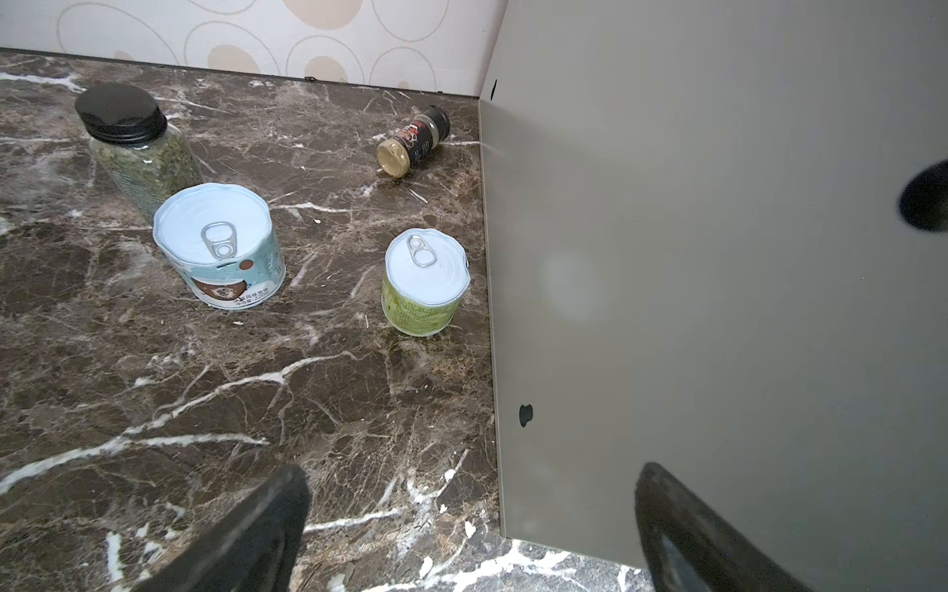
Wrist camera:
(1) Grasp planning: width of the tin seen at 426,280?
A. 13.8 cm B. 7.1 cm C. 3.6 cm
Solution: B. 7.1 cm
(2) What depth does the camera see the tin seen at 426,280 at?
A. 47.4 cm B. 28.1 cm
Solution: B. 28.1 cm
(3) What's the distance from my viewpoint to the white-blue can?
A. 15.9 cm B. 24.6 cm C. 10.3 cm D. 38.2 cm
Solution: B. 24.6 cm
